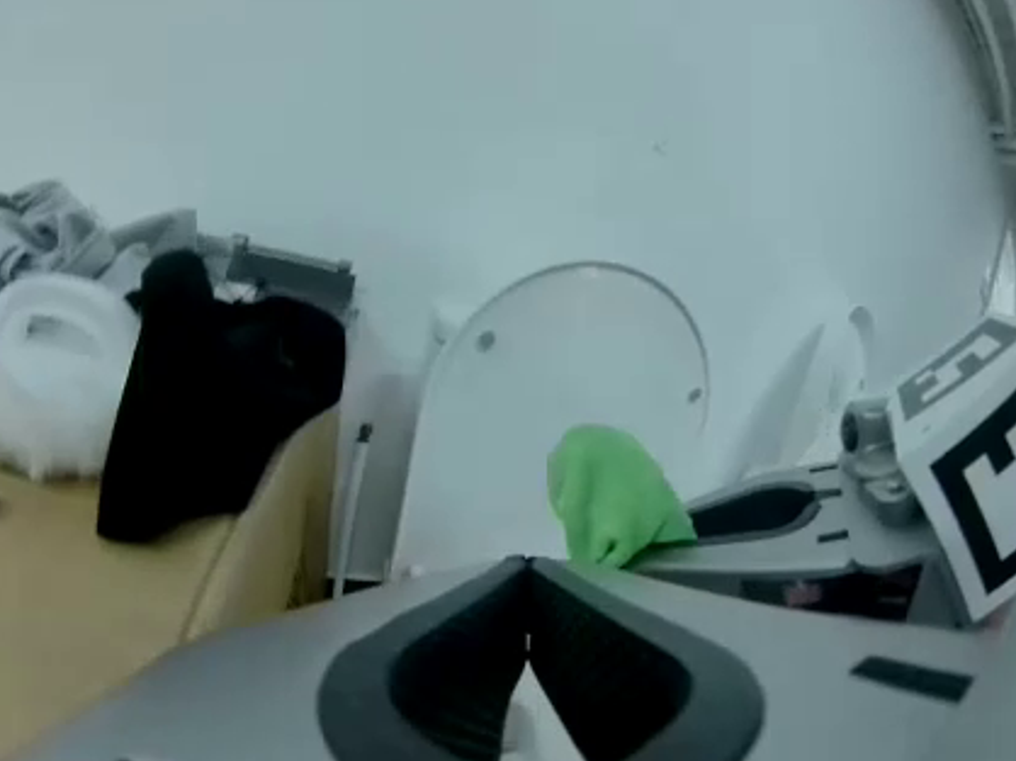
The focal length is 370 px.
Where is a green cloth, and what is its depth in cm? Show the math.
Pixel: (618, 506)
Endpoints: (591, 427), (636, 556)
Size in the image = √((636 − 591)² + (556 − 427)²) = 137 px
True size ≈ 6.6 cm
Distance = focal length × true size ÷ size in the image = 370 × 6.6 ÷ 137 = 17.8 cm
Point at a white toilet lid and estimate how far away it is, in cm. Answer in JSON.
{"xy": [584, 341], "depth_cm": 37.2}
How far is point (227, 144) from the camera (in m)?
0.375
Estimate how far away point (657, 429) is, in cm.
43.6
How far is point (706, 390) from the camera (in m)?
0.442
